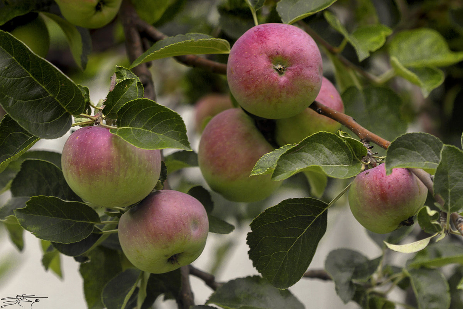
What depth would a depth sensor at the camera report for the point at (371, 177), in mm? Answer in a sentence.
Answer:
The point at (371, 177) appears at a camera distance of 420 mm.
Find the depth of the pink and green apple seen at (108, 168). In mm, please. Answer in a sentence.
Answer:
From the viewpoint of this photo, the pink and green apple seen at (108, 168) is 406 mm away.
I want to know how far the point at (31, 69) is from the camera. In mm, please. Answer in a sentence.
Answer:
The point at (31, 69) is at a depth of 402 mm.
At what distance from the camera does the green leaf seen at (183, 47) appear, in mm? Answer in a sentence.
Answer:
The range from the camera to the green leaf seen at (183, 47) is 466 mm.
